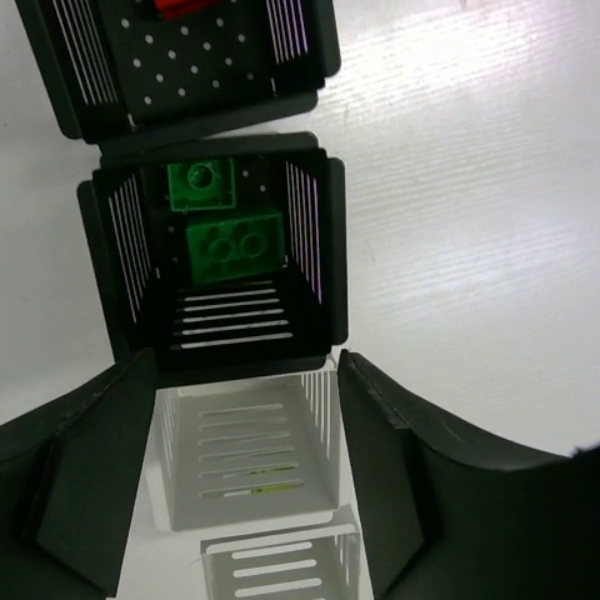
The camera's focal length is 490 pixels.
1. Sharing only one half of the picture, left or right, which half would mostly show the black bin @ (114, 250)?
left
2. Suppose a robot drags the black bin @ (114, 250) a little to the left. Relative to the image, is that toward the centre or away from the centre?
away from the centre
